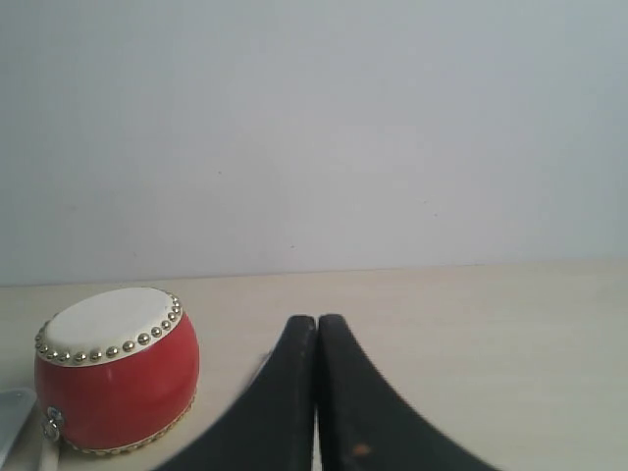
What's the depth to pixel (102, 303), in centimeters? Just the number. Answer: 45.0
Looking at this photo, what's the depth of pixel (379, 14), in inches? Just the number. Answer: 22.7
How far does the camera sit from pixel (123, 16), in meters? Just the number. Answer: 0.598
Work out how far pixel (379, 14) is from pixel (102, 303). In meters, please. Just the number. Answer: 0.439
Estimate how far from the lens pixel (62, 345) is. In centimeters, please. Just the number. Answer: 39.2
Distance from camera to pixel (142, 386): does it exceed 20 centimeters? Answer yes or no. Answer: yes
